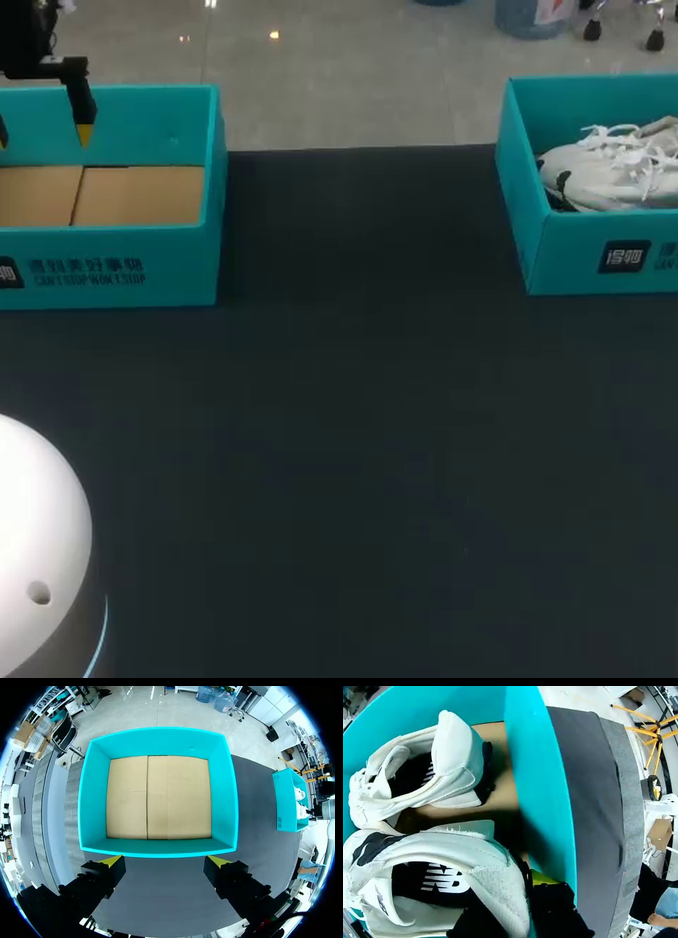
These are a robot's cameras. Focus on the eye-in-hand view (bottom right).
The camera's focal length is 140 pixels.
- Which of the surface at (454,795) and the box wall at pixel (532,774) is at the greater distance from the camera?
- the surface at (454,795)
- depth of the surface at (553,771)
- 7.5 cm
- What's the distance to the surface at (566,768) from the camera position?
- 20.9 cm
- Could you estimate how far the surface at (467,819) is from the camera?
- 19.6 cm
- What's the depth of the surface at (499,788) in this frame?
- 19.7 cm
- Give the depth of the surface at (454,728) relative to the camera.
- 7.8 cm
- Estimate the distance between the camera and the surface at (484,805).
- 19.7 cm
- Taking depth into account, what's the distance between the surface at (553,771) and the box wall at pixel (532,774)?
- 3.8 cm
